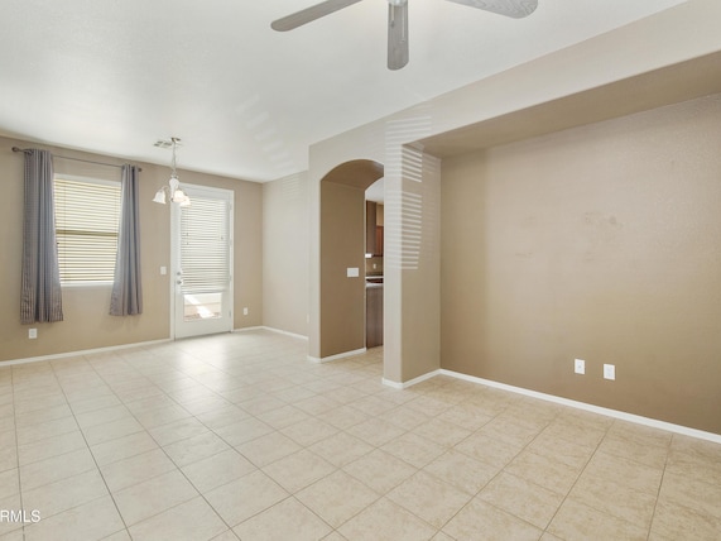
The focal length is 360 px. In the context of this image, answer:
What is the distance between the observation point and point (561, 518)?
1.80 meters

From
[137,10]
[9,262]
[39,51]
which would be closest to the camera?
[137,10]

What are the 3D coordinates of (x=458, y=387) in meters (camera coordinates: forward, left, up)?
(3.63, -0.98, -1.17)

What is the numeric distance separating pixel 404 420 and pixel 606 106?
280cm

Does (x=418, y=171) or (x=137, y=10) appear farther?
(x=418, y=171)

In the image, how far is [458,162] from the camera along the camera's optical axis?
384 centimetres

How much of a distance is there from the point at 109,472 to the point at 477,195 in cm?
370

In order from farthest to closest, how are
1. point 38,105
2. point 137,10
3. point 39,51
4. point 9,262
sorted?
point 9,262
point 38,105
point 39,51
point 137,10

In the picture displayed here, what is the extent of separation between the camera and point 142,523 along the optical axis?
1.71m

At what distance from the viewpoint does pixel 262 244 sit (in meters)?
6.66

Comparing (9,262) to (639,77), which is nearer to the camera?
(639,77)

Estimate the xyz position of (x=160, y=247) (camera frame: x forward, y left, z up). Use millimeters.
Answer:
(5436, 3041, 354)

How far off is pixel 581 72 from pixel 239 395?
12.2 ft

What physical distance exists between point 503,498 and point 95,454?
8.28ft

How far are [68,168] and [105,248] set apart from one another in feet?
3.57

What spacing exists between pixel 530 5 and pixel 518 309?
251 centimetres

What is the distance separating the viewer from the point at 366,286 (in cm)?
525

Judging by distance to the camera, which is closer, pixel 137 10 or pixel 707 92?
pixel 137 10

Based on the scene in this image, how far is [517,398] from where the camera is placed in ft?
10.9

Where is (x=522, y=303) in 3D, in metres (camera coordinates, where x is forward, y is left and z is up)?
(3.44, -1.52, -0.32)

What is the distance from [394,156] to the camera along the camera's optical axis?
3541mm

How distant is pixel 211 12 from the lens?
82.4 inches

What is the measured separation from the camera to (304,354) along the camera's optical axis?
484 centimetres
